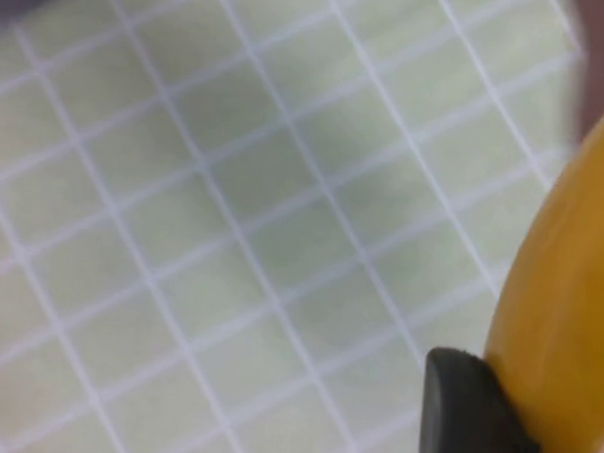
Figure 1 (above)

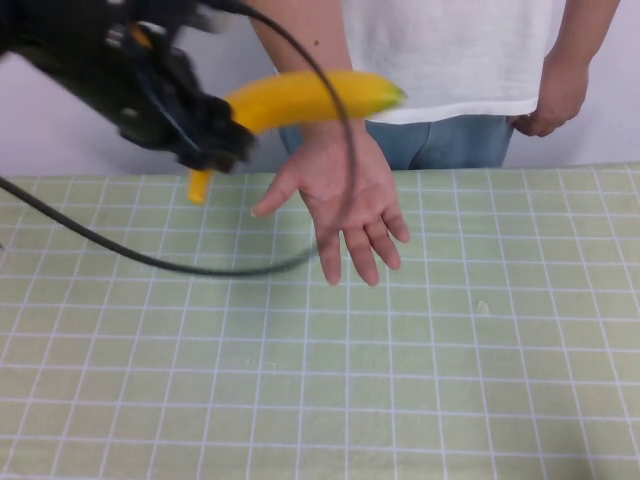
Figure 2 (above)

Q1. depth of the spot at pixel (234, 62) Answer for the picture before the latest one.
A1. The depth is 15.6 inches.

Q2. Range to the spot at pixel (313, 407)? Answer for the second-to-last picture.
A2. About 14.4 inches.

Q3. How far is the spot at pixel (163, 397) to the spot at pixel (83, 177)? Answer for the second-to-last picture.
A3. Roughly 4.6 inches in a straight line.

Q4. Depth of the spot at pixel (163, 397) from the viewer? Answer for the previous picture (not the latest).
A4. 14.4 inches.

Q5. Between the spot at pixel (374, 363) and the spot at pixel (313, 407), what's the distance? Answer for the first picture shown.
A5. It's about 1.4 inches.

